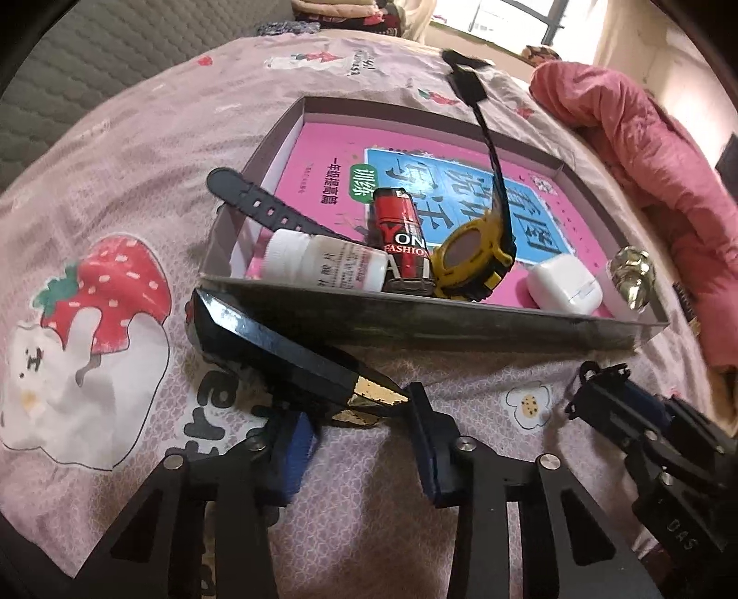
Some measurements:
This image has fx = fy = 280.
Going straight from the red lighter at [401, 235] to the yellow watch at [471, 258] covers 3.7 centimeters.
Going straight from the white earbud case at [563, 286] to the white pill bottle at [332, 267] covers 12.3 centimeters.
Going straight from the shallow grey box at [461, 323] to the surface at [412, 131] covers 22.4 centimeters.
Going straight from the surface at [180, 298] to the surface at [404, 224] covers 11.9 centimeters.
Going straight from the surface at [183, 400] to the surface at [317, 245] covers 8.1 centimeters.
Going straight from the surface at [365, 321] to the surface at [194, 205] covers 13.8 centimeters.
